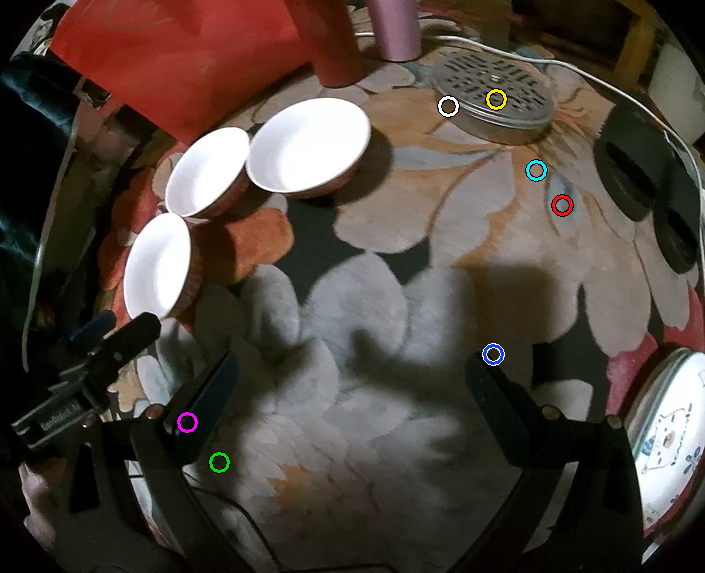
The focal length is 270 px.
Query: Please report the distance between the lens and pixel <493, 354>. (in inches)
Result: about 6.9 in
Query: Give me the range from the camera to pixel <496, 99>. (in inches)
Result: about 7.3 in
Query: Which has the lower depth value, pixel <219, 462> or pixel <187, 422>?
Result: pixel <187, 422>
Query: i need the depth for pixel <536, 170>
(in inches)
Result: about 7.8 in
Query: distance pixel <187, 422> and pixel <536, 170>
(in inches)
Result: about 12.1 in
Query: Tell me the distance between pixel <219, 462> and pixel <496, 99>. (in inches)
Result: about 17.5 in
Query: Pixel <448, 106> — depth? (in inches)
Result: about 8.3 in
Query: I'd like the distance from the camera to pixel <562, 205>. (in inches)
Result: about 7.3 in
